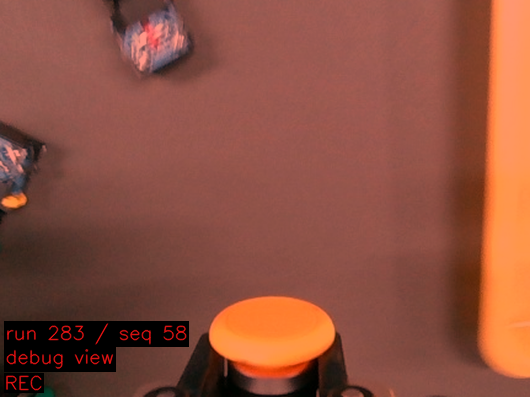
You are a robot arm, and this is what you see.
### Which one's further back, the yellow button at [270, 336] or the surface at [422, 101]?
The surface at [422, 101].

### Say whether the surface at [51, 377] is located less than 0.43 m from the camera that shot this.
Yes.

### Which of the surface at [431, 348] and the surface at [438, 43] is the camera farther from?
The surface at [431, 348].

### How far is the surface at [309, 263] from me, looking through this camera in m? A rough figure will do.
0.33 m.

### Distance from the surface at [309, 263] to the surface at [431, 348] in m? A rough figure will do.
0.11 m.

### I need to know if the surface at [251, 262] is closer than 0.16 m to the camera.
No.

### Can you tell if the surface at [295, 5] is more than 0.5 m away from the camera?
No.

